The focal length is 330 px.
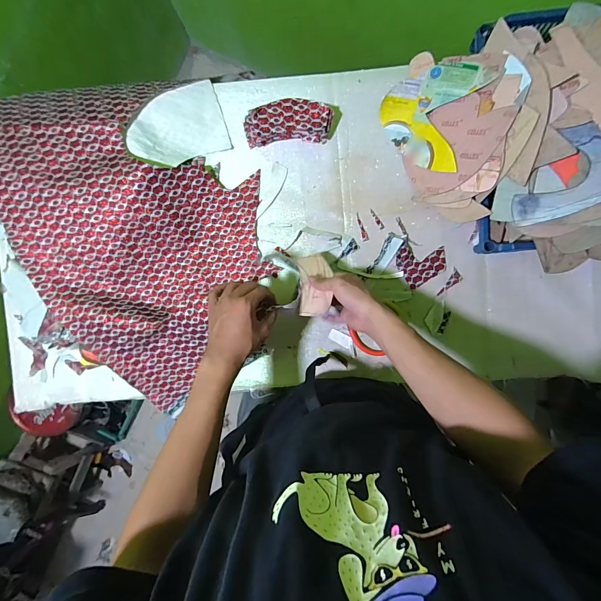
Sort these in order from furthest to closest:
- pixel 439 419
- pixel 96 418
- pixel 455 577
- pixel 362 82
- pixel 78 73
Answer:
1. pixel 96 418
2. pixel 78 73
3. pixel 362 82
4. pixel 439 419
5. pixel 455 577

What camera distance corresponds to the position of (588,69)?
0.48m

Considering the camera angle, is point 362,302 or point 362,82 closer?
point 362,302

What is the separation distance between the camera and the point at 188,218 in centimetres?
62.9

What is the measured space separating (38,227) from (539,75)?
843 mm

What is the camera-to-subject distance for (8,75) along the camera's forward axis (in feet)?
2.57

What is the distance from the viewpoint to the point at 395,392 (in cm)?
53.8

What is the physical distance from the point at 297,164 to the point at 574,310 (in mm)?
603

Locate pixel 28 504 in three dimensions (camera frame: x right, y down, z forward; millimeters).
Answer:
(-833, 625, 1019)

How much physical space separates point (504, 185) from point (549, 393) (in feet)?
4.19

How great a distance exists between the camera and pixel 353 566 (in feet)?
0.71

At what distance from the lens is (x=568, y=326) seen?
0.65 m

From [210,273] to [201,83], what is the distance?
359mm

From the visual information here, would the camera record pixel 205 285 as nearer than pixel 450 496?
No

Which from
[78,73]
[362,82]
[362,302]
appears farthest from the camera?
[78,73]

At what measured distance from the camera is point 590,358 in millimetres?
644

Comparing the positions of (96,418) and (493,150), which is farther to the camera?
(96,418)

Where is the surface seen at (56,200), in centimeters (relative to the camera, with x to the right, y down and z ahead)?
(-42.0, -17.1, 57.2)

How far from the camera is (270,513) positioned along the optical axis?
0.28 metres

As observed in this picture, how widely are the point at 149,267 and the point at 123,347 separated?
0.514 feet

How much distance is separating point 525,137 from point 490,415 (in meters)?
0.42

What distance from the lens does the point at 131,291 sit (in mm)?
632

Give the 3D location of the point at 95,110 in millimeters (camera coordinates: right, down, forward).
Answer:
(-365, -339, 594)
